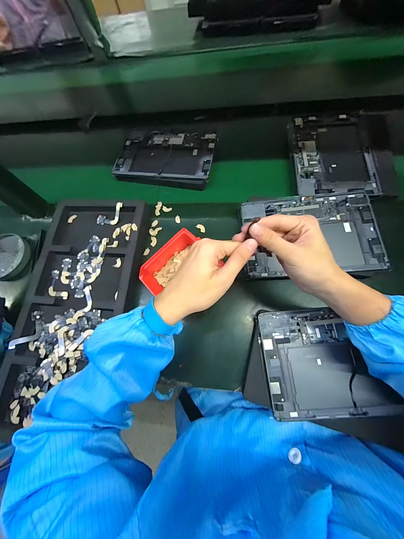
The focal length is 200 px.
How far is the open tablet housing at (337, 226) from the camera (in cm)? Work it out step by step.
Edges: (244, 268), (387, 257)
True span ≈ 29.1 cm
Apparent span = √((387 − 244)² + (268 − 257)²) = 143 px
Distance = focal length × true span / apparent span = 200 × 29.1 / 143 = 40.7 cm
